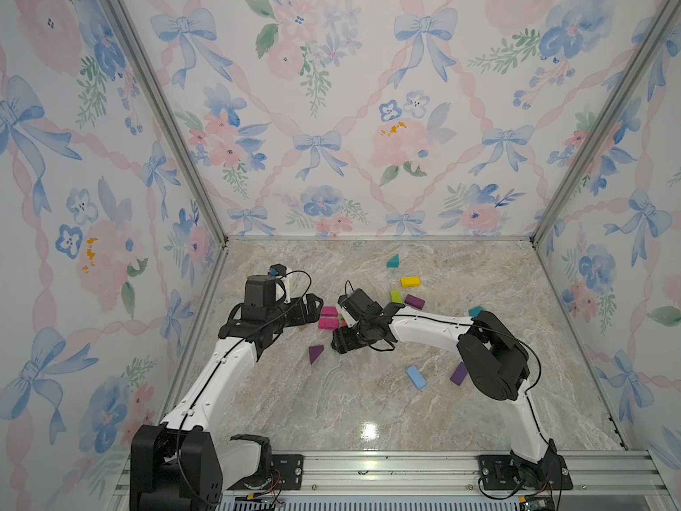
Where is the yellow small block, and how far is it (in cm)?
(406, 282), 109.8 cm
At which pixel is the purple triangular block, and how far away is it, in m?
(314, 351), 0.942 m
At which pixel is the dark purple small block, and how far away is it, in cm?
(418, 303), 105.8 cm
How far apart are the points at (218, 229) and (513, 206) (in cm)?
106.1
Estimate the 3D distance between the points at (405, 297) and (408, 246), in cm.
23.8
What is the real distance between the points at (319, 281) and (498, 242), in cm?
67.6
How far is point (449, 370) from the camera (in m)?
0.917
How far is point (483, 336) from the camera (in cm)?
60.1
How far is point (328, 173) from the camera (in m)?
1.058
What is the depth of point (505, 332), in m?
0.570
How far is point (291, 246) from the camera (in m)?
1.213
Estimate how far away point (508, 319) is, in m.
1.019
